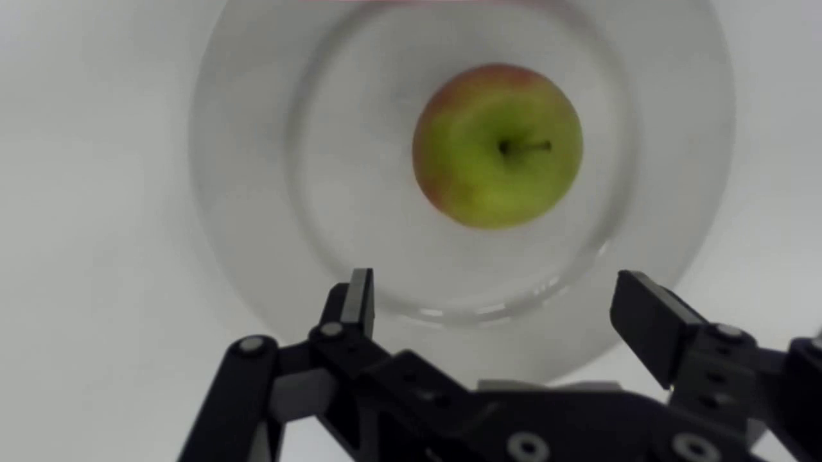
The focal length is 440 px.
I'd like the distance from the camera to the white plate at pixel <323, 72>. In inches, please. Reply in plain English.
Looking through the camera, the white plate at pixel <323, 72> is about 8.1 inches away.
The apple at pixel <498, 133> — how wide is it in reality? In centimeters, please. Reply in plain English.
The width across the apple at pixel <498, 133> works out to 7.3 centimeters.
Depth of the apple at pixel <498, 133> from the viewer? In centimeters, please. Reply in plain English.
Relative to the camera, the apple at pixel <498, 133> sits at a depth of 17.9 centimeters.
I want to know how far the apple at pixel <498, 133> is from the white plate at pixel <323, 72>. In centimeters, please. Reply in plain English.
The white plate at pixel <323, 72> lies at a distance from the apple at pixel <498, 133> of about 8.7 centimeters.
